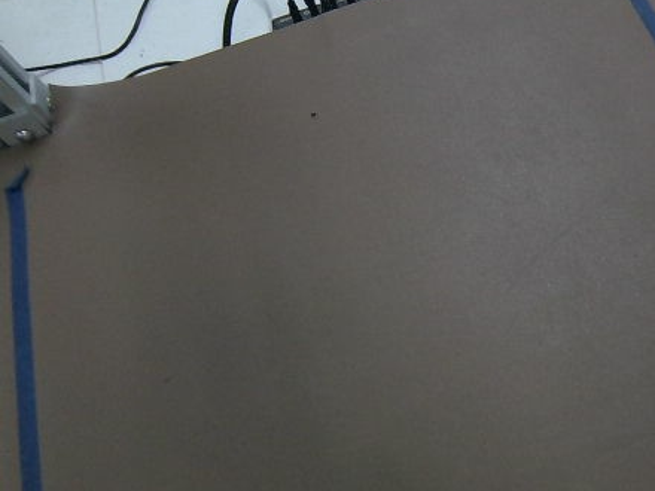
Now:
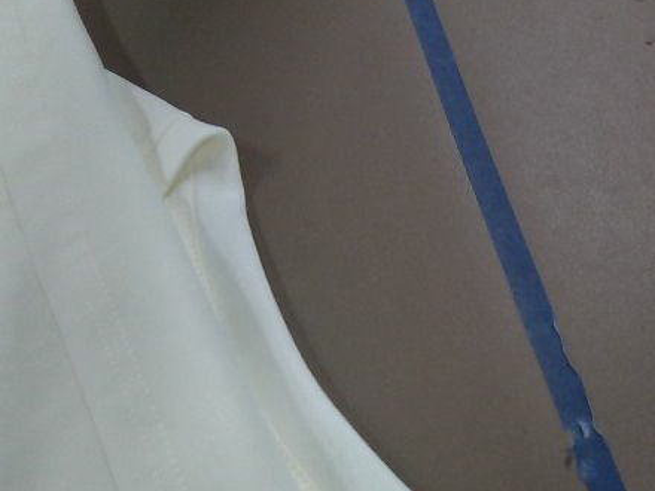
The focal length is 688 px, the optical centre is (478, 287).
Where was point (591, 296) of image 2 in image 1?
out of view
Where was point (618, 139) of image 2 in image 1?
[128, 463]
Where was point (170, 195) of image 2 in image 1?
out of view
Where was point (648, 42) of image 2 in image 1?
[170, 378]
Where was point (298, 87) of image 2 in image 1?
out of view
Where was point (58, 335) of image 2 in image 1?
out of view
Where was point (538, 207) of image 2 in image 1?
out of view
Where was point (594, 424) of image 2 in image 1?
out of view
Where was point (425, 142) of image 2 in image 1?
[3, 466]
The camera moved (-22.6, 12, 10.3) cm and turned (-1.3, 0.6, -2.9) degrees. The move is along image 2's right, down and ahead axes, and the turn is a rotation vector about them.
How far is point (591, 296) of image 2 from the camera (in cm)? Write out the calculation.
Match in image 1: out of view, so can't triangulate
Depth: about 21.1 cm
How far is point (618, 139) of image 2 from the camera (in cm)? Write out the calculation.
Match in image 1: (128, 463)
Lens distortion: small
With the camera's turn undone = (128, 463) rotated by (1.3, -0.6, 2.9) degrees = (113, 429)
Disparity in x = 113 - 618 = -505 px
Pixels from centre = 113 - 478 = -365 px
Depth = (focal length * move right - pixels from centre * move ahead) / disparity = (688 * (-22.6) - (-365) * 10.3) / (-505) = (-15548.8 - (-3759.5)) / (-505) = -11789.3 / (-505) = 23.3 cm
